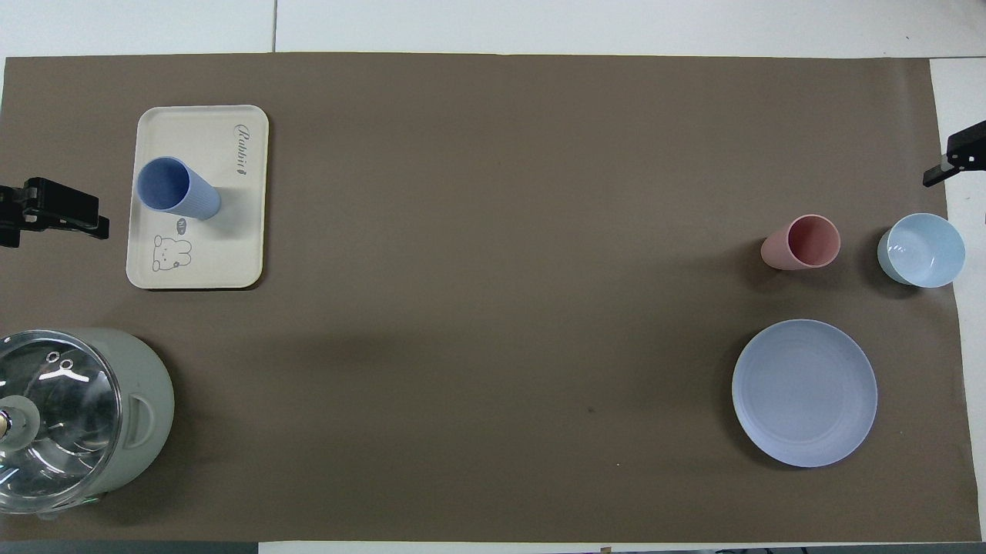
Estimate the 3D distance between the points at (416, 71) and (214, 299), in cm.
50.1
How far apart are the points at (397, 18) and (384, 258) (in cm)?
41.9
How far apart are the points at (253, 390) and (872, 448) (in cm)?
97.6
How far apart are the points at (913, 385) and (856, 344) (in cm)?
12.4
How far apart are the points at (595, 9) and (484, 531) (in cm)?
88.4
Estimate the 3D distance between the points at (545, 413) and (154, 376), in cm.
58.8
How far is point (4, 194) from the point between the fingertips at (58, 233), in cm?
10.4
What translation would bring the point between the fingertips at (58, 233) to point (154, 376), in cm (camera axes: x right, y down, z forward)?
-6.7, 18.9, 25.2
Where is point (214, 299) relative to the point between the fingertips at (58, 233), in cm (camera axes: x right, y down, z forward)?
-1.9, 8.0, 32.8
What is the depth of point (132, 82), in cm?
89.2
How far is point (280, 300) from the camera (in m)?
0.850
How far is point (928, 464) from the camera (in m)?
0.822
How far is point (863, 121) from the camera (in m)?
0.886
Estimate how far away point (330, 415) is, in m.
0.839
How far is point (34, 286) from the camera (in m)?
0.853
